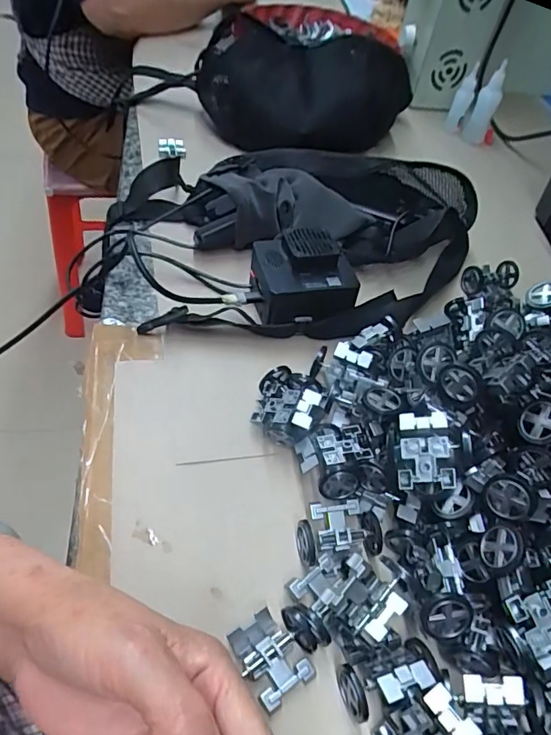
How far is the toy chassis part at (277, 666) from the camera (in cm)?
26.9
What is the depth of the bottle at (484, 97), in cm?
65.2
